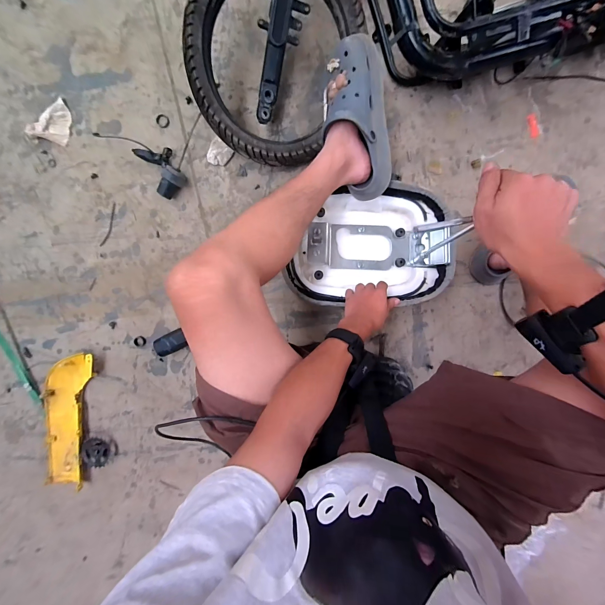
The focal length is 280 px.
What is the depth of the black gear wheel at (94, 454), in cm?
74.0
